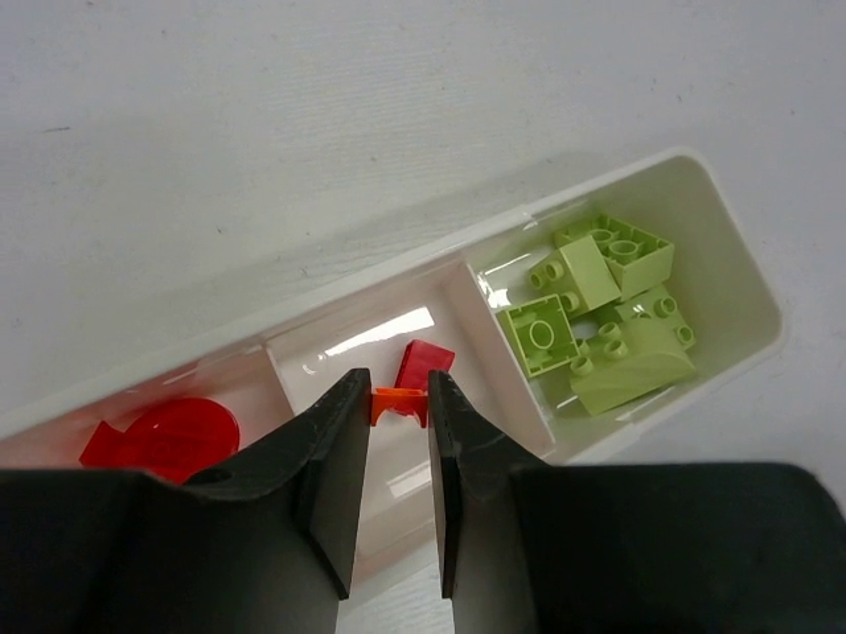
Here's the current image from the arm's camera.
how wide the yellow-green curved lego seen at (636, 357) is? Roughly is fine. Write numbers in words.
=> forty-nine millimetres
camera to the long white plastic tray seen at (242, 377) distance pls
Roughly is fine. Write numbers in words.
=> two hundred seventeen millimetres
